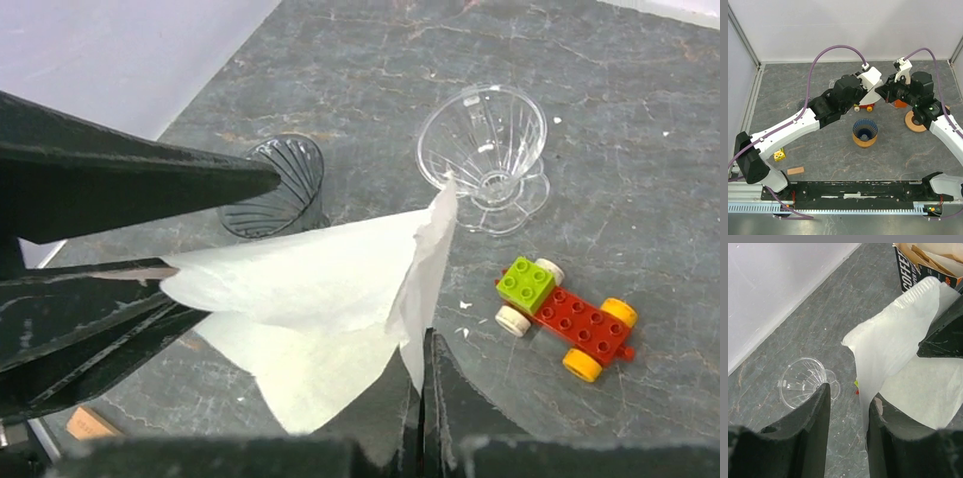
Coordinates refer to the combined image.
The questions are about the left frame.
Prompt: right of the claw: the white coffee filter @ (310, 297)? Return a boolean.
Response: False

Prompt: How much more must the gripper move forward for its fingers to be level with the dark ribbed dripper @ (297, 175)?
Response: 31.7 cm forward.

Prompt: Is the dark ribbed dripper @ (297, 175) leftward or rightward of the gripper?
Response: Easy: left.

